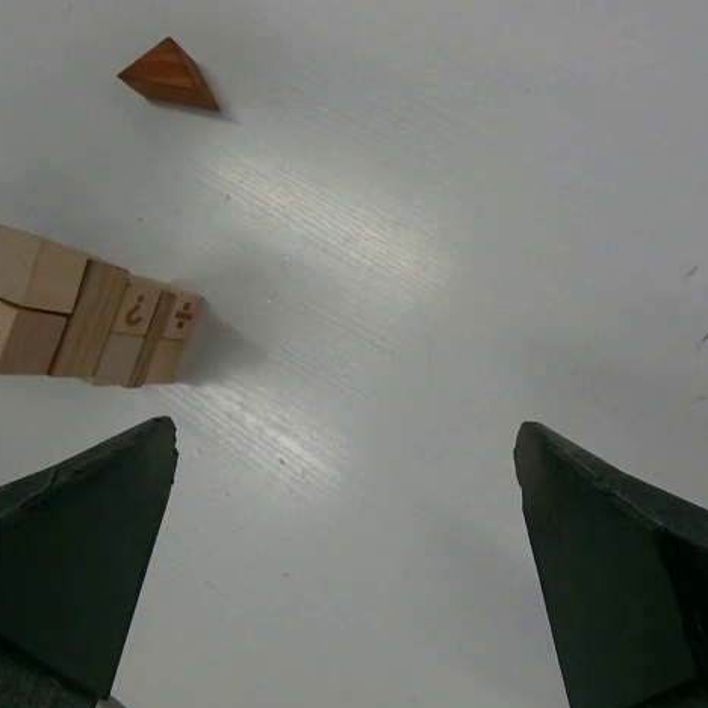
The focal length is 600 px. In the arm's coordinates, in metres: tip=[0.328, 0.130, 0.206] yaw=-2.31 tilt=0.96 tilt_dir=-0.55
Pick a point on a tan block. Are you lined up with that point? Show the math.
Tan block: at (0, 336)
Spot straight below the gripper: (445, 411)
Offset right in the image ≈ -0.168 m
Offset up in the image ≈ 0.033 m
Image right, in the arm's axes = (cos(yaw), sin(yaw)) = (cos(-2.31), sin(-2.31)) = (-0.674, -0.739)
Image up, in the arm's axes = (-sin(yaw), cos(yaw)) = (0.739, -0.674)
Move = offset right × image right + offset up × image up = -0.168 × (-0.674, -0.739) + 0.033 × (0.739, -0.674) = (0.138, 0.102) m
Target = tip + move = (0.328, 0.130) + (0.138, 0.102) = (0.466, 0.232) m
Distance to move = √(0.138² + 0.102²) = 0.172 m
Lined up (within 0.02 m)? 0.172 ≥ 0.02, so no
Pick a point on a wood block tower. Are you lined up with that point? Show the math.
Wood block tower: at (47, 310)
Spot straight below the gripper: (445, 411)
Offset right in the image ≈ -0.161 m
Offset up in the image ≈ 0.046 m
Image right, in the arm's axes = (cos(yaw), sin(yaw)) = (cos(-2.31), sin(-2.31)) = (-0.674, -0.739)
Image up, in the arm's axes = (-sin(yaw), cos(yaw)) = (0.739, -0.674)
Move = offset right × image right + offset up × image up = -0.161 × (-0.674, -0.739) + 0.046 × (0.739, -0.674) = (0.143, 0.088) m
Target = tip + move = (0.328, 0.130) + (0.143, 0.088) = (0.471, 0.218) m
Distance to move = √(0.143² + 0.088²) = 0.168 m
Lined up (within 0.02 m)? 0.168 ≥ 0.02, so no
